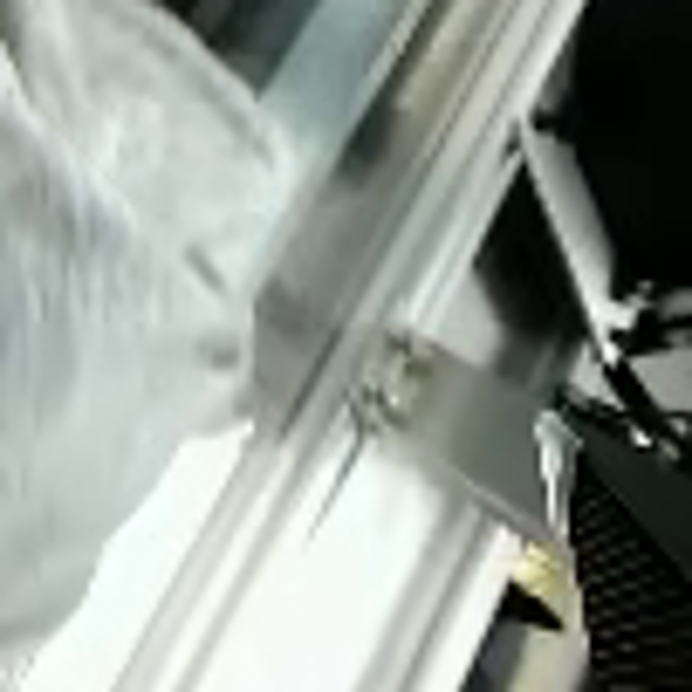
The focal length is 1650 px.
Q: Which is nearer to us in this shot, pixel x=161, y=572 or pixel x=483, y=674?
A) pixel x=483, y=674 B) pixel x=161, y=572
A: B)
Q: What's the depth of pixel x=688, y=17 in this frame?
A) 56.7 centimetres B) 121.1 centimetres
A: A)
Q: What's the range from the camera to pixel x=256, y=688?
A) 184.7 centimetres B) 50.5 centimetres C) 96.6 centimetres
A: B)
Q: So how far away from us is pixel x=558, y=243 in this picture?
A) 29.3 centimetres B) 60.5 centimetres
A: B)
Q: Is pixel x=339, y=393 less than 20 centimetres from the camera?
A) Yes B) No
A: B)
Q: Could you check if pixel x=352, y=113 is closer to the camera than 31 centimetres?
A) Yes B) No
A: B)
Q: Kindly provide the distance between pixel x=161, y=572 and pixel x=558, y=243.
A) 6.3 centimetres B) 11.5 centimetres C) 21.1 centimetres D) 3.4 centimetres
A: C)
